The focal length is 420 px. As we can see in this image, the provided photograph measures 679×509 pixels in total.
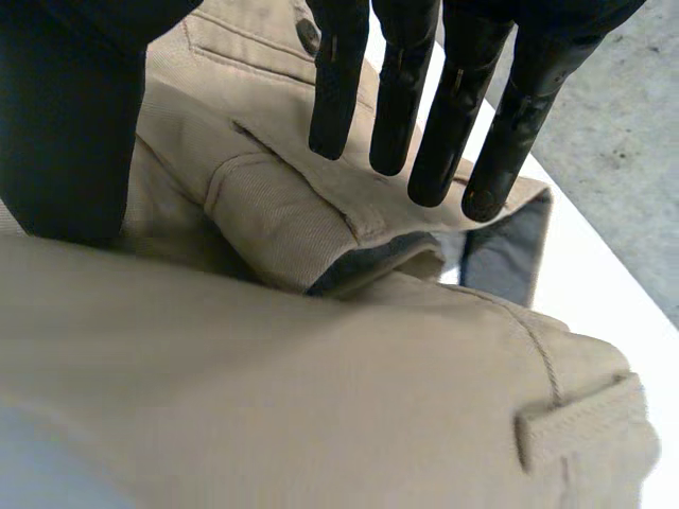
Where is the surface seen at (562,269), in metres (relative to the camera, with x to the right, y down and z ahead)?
(0.253, 0.021, 0.463)

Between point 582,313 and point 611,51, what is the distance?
0.32 meters

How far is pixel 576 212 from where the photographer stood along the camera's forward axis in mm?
547

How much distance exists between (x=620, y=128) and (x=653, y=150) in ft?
0.14

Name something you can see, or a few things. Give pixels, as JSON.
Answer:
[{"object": "dark button", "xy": [309, 35]}, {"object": "waistband", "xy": [288, 203]}]

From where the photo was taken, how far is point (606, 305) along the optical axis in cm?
46.7

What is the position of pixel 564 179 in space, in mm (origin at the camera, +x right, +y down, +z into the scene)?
(308, -96, 558)

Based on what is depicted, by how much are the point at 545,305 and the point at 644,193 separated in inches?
8.91

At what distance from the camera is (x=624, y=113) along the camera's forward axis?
0.50 metres

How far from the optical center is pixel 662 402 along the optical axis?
0.42 meters

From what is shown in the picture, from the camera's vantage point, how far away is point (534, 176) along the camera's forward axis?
0.54 metres

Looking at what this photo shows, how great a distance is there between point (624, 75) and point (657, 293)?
270mm

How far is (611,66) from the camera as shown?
19.69 inches

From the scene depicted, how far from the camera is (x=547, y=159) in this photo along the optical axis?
567 millimetres

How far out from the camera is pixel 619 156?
1.687ft
